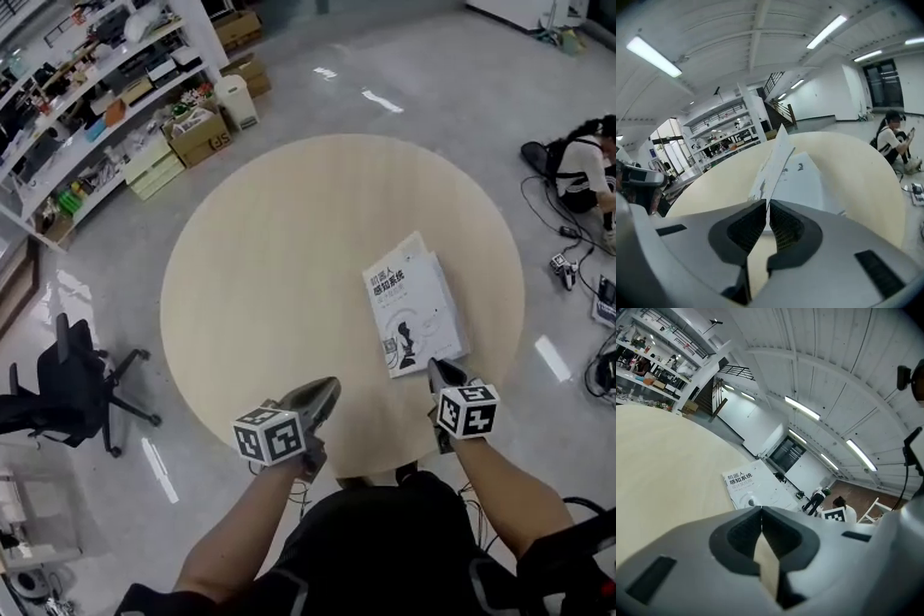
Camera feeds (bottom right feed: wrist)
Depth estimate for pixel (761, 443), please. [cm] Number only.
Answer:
463
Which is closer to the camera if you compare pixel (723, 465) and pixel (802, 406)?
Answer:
pixel (723, 465)
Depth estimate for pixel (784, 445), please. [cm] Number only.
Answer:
544
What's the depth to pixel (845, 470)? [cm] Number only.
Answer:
431
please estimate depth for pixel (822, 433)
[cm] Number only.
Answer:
345
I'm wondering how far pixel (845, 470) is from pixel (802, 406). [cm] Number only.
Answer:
436
